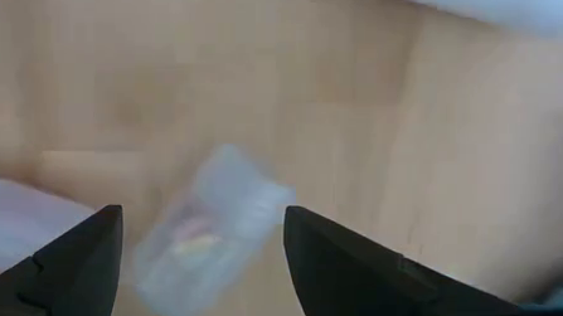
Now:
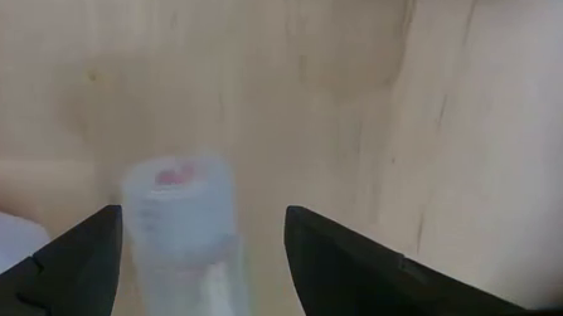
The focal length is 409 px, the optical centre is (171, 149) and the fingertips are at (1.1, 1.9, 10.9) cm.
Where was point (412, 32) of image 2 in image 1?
[414, 59]
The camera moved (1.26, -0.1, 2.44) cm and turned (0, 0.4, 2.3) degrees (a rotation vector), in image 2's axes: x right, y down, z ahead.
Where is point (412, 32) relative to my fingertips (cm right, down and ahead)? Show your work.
In image 1: (414, 59)
Lens distortion: small
With the camera's turn undone = (414, 59) rotated by (0, -0.4, -2.3) degrees = (406, 50)
Parallax in y = 50 − 32 = 18 px
Pixels from centre = 50 − 149 = -99 px
Depth = (focal length × move down − pixels from centre × move ahead) / parallax = (409 × (-0.1) − (-99) × 2.44) / 18 = (-40.9 − (-241.56)) / 18 = 200.66 / 18 = 11.1 cm
Right of the camera = (x − centre x) × depth / focal length = (412 − 171) × 11.1 / 409 = 6.5 cm
Down from the camera = (y − centre y) × depth / focal length = (32 − 149) × 11.1 / 409 = -3.2 cm
From the fingertips = (right, down, depth) − fingertips = (6.5, -3.2, 11.1) − (1.1, 1.9, 10.9) = (5.4, -5.1, 0.2) cm
Between the fingers? no
